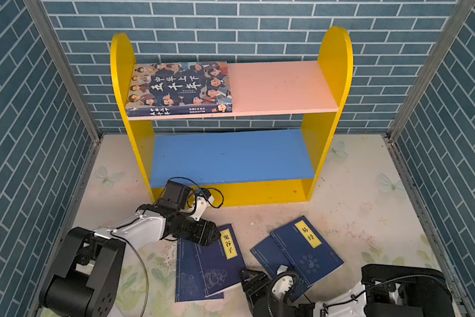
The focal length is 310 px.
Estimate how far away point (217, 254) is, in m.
0.909
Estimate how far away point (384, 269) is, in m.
0.497
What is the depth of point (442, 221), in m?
0.996
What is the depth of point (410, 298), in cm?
47.8
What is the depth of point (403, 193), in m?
1.071
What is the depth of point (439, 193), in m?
1.015
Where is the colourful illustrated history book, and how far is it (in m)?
(177, 87), 0.736 m
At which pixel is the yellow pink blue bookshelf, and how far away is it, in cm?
(268, 149), 102.8 cm
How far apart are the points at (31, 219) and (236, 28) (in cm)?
82.0
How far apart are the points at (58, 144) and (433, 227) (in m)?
1.276
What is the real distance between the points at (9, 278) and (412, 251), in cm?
112.0
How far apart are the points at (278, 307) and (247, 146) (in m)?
0.529
